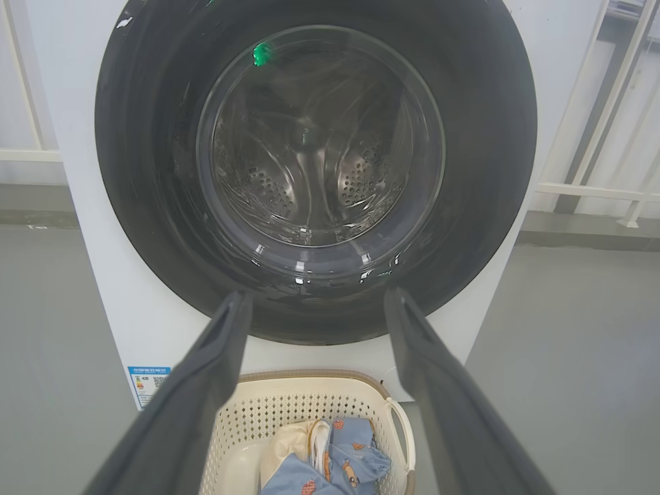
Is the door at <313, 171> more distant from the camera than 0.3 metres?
yes
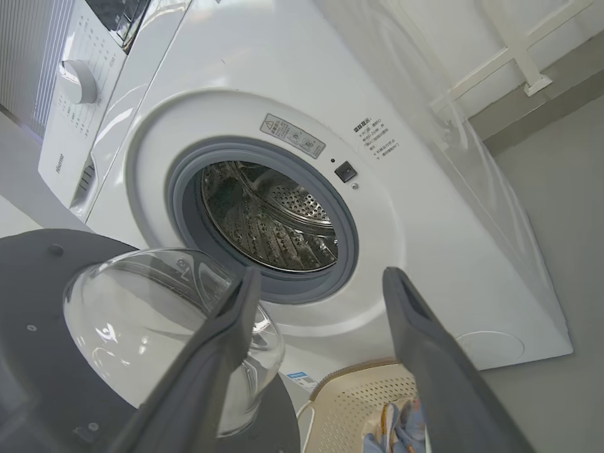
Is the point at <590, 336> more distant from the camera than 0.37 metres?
yes
